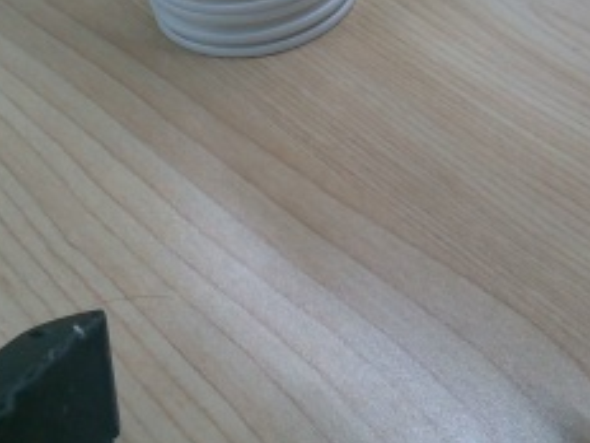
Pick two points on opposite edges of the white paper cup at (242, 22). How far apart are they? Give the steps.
Physical span ≈ 6.0 cm
Edges: (158, 22), (336, 22)
Apparent span = 336 − 158 = 178 px
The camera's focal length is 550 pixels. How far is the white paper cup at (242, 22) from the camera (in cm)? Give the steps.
Depth = focal length × physical span / apparent span = 550 × 6.0 / 178 = 18.5 cm
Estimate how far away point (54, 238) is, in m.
0.15
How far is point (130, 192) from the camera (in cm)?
15.4
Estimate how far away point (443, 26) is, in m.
0.18
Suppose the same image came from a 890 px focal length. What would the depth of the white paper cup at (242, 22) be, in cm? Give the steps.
Depth = focal length × physical span / apparent span = 890 × 6.0 / 178 = 30.0 cm
